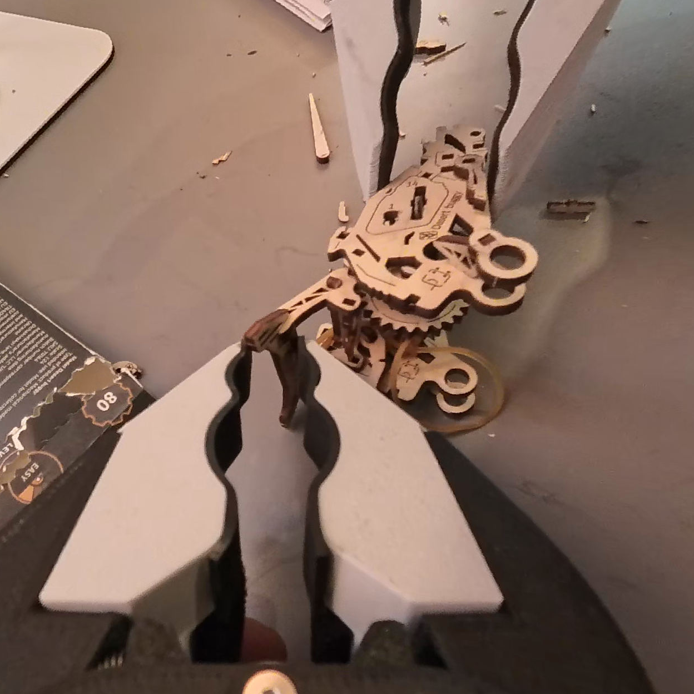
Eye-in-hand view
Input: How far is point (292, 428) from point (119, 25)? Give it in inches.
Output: 13.0 in
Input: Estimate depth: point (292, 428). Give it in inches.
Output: 6.7 in
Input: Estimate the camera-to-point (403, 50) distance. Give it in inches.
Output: 6.0 in
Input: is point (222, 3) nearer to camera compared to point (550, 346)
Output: no
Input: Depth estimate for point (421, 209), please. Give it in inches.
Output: 6.2 in
